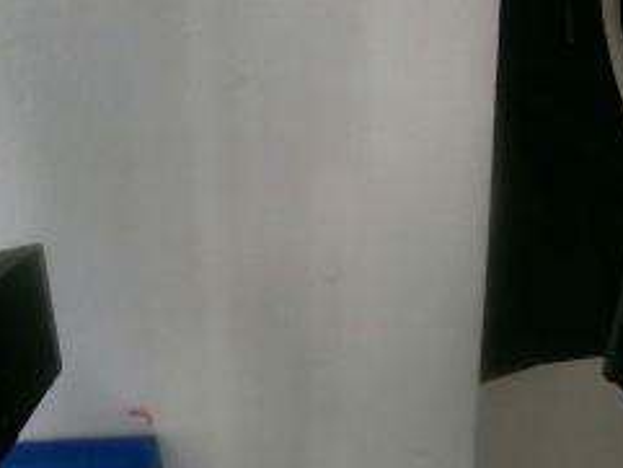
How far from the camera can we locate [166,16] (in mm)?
187

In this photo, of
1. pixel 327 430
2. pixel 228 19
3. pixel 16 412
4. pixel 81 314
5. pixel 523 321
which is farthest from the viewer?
pixel 523 321

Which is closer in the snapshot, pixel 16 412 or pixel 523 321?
pixel 16 412

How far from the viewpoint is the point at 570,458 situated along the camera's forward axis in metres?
0.849

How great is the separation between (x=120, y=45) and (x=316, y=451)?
0.185m

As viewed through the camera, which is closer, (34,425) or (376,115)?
(376,115)

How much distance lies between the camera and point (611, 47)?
0.298 metres

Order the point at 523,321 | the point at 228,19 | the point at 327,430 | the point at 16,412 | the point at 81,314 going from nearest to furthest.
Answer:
the point at 16,412 → the point at 228,19 → the point at 81,314 → the point at 327,430 → the point at 523,321

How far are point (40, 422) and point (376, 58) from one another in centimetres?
20.2

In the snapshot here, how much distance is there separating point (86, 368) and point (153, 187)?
84 mm

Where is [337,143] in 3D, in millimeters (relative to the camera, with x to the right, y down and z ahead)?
(9, -33, 206)

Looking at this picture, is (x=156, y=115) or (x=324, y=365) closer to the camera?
(x=156, y=115)

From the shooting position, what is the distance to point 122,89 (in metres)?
0.193

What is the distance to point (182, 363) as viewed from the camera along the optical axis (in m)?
0.229

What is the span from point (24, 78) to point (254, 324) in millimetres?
124

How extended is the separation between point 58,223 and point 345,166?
0.110 m

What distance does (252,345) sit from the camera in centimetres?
22.9

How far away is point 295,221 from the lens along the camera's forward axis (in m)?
0.214

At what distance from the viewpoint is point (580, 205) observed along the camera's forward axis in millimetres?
321

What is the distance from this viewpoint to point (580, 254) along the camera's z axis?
1.077 ft

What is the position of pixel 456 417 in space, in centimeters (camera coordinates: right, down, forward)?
(6.3, 8.1, 24.9)

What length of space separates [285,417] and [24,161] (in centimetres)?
14.8

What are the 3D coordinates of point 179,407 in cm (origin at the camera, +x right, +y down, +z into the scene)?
(-5.7, 7.4, 23.5)
